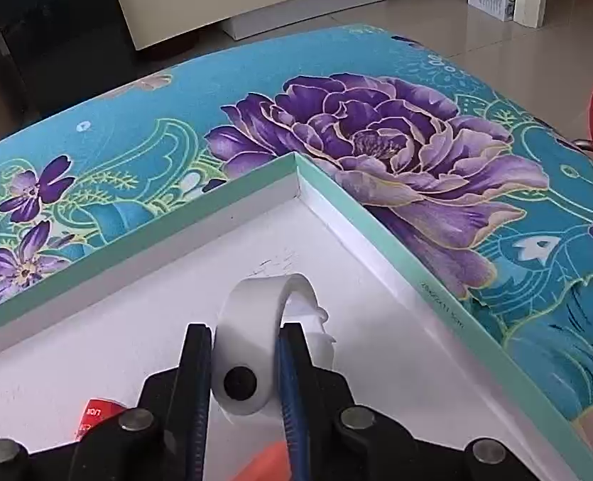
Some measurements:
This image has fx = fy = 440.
Looking at the surface at (304,303) and the surface at (180,390), the one further back is the surface at (304,303).
Of the surface at (285,458) and the surface at (304,65), the one nearer the lens is the surface at (285,458).
In this image, the depth of the surface at (7,174) is roughly 292 millimetres.
In camera coordinates, the surface at (248,479) has a depth of 135 millimetres.
The depth of the surface at (433,106) is 293 millimetres.
As the crow flies, the surface at (248,479) to the surface at (285,458) is 15 millimetres.
